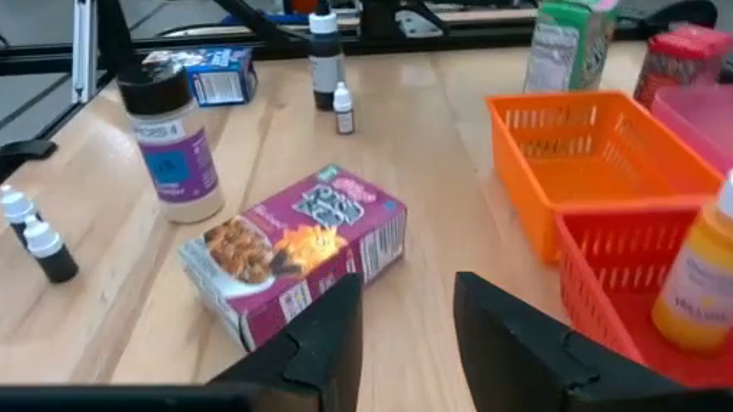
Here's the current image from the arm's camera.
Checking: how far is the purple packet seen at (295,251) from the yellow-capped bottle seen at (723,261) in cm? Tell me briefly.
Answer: Around 20.4 centimeters, point to point.
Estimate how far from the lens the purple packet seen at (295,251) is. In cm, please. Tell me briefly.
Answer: Close to 25.5 centimeters.
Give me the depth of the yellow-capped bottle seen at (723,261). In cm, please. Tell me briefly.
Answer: Roughly 20.5 centimeters.
